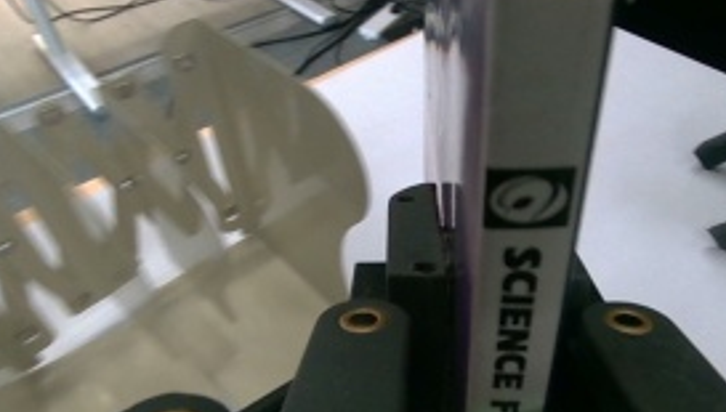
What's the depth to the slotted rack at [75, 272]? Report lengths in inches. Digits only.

14.0

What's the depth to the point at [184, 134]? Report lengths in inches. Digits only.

14.1

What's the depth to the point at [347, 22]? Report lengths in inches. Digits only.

81.1

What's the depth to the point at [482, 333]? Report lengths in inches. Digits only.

2.4

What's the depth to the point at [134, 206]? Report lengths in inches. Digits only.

14.1

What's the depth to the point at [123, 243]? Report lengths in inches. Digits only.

14.4

